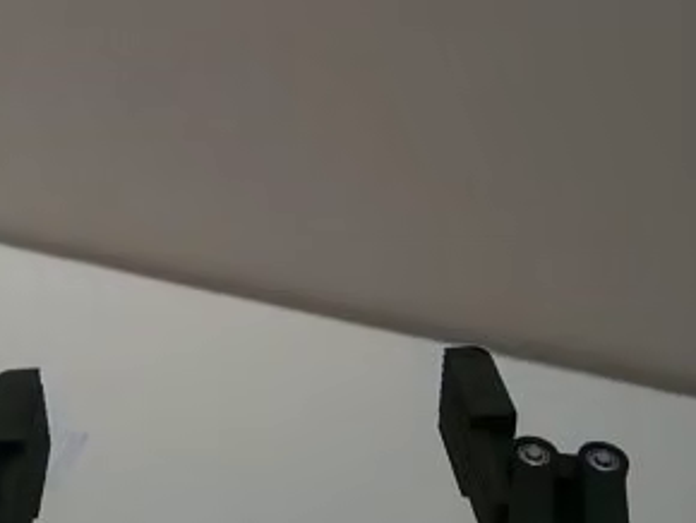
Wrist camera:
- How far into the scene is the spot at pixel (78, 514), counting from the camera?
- Approximately 34.1 cm
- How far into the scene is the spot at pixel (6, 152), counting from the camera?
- Approximately 43.6 cm
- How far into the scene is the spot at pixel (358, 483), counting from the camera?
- Approximately 37.2 cm
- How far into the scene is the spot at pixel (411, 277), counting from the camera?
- Approximately 44.5 cm
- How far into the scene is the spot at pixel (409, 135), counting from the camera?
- Approximately 40.7 cm
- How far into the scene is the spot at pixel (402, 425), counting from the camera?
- Approximately 39.7 cm
